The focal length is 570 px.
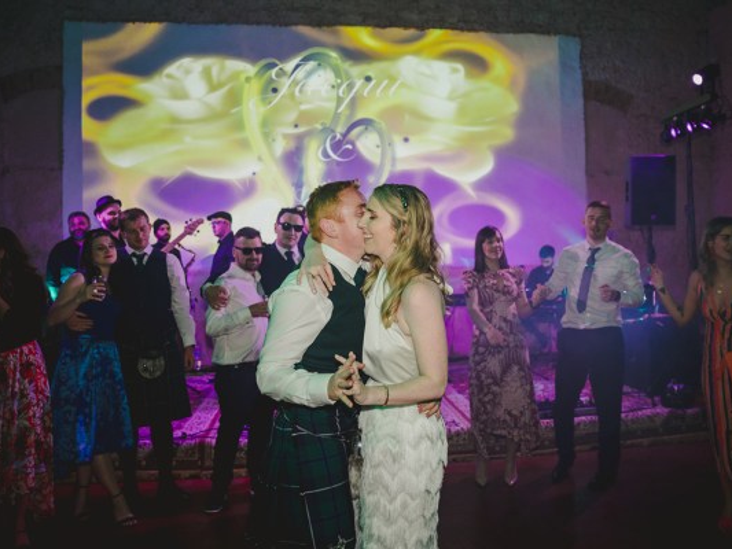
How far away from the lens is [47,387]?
10.6 feet

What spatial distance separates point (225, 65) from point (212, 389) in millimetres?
4113

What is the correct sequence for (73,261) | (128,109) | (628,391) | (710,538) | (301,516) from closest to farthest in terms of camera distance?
(301,516), (710,538), (73,261), (628,391), (128,109)

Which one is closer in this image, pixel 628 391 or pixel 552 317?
pixel 628 391

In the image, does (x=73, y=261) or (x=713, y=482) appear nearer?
(x=713, y=482)

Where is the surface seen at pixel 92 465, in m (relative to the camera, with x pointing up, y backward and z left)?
(-1.13, -3.36, 1.62)

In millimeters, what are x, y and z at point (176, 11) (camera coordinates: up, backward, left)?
(3395, -7357, 2447)

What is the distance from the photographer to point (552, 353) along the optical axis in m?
8.10

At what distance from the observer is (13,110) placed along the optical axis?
7.21 metres

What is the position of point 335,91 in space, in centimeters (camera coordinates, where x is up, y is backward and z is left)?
(242, -754, 40)

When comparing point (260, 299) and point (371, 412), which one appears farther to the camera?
point (260, 299)

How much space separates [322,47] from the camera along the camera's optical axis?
7572 millimetres

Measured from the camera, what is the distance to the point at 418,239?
1.83 meters

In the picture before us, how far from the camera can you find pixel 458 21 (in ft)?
25.9

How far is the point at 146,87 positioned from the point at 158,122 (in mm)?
469

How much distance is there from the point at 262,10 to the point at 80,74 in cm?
246

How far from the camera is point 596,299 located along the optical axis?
3884mm

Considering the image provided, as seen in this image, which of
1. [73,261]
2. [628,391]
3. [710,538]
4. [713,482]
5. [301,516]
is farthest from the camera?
[628,391]

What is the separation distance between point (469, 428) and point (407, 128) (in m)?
4.41

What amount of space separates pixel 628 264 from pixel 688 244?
17.6 feet

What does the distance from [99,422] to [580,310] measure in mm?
3117

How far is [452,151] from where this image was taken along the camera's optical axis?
25.4ft

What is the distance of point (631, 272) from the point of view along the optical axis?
3908 mm
